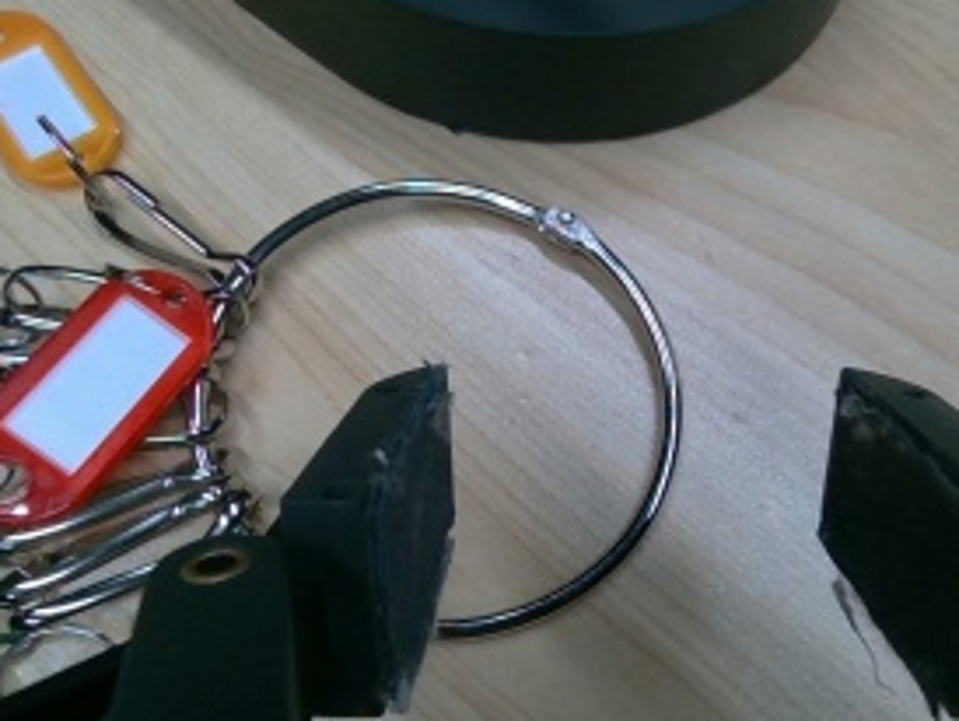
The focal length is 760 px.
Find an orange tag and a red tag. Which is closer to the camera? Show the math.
Orange tag: pixel (15, 75), depth ≈ 15.3 cm
Red tag: pixel (54, 432), depth ≈ 12.0 cm
Depths: 12.0 < 15.3
Closer: red tag
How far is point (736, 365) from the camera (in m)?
0.147
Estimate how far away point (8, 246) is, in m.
0.143
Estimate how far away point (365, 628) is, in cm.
7.1
